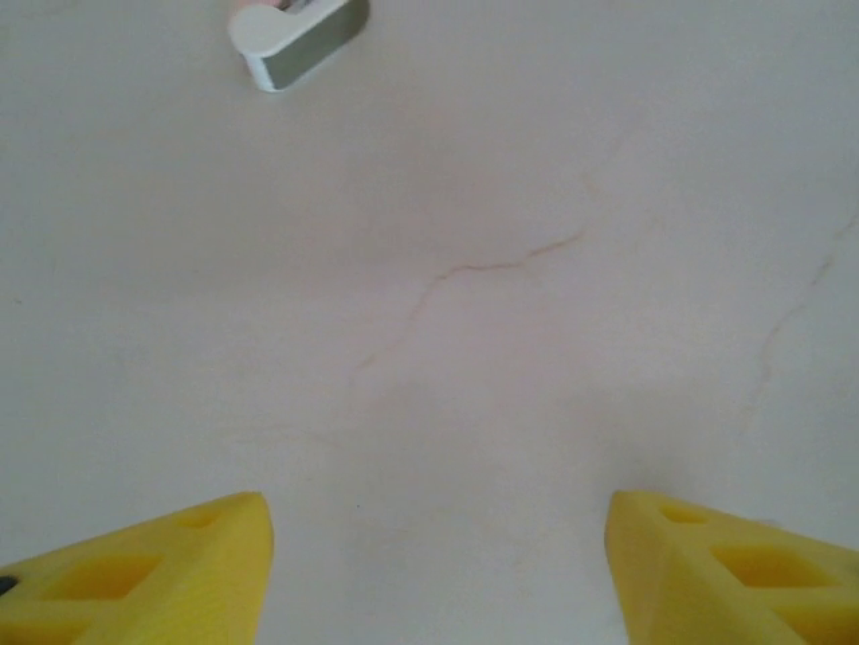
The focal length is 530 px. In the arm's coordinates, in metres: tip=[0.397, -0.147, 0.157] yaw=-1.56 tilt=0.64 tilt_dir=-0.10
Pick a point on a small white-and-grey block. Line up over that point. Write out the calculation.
Small white-and-grey block: at (298, 32)
Spot straight below the gripper: (412, 463)
Error right in the picture ≈ -0.050 m
Error up in the picture ≈ 0.185 m
Picture right, in the arm's axes = (cos(yaw), sin(yaw)) = (cos(-1.56), sin(-1.56)) = (0.011, -1.000)
Picture up, in the arm's axes = (-sin(yaw), cos(yaw)) = (1.000, 0.011)
Move = error right * picture right + error up * picture up = -0.050 * (0.011, -1.000) + 0.185 * (1.000, 0.011) = (0.184, 0.052) m
Goal = tip + move = (0.397, -0.147) + (0.184, 0.052) = (0.581, -0.095) m
Length of the move = sqrt(0.184^2 + 0.052^2) = 0.191 m
Lined up before the move (within 0.02 m)? 0.191 >= 0.02, so no
